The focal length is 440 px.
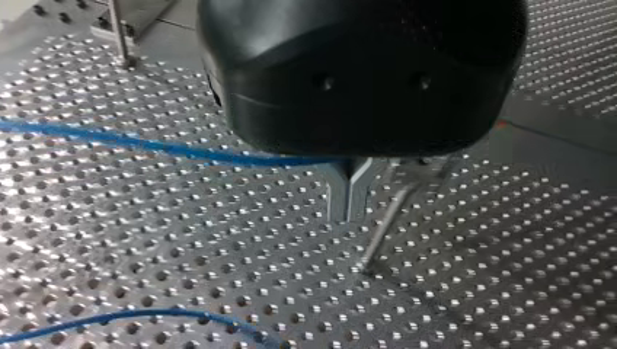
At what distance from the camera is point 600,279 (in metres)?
0.38

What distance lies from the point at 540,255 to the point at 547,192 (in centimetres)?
7.5

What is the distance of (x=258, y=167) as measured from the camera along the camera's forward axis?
0.39 metres

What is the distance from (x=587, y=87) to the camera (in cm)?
54.5

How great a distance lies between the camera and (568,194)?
432 mm

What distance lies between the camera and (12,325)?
0.28 metres

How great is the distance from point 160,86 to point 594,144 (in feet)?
1.51

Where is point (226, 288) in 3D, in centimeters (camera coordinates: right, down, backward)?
(-6.2, 7.5, -31.9)

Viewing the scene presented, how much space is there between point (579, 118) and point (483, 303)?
0.952 ft

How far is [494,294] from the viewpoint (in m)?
0.35

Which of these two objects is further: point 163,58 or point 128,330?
point 163,58

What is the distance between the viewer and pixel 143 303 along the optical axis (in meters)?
0.31

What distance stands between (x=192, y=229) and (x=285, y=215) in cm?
7.4

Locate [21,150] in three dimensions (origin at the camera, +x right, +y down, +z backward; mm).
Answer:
(-239, -28, -365)

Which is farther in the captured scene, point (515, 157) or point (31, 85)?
point (515, 157)

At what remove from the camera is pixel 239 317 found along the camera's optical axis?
308 mm

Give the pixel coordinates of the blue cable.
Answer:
[144,144]

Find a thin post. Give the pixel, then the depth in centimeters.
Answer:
(381,230), 31.0 centimeters

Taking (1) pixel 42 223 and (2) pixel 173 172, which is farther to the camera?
(2) pixel 173 172
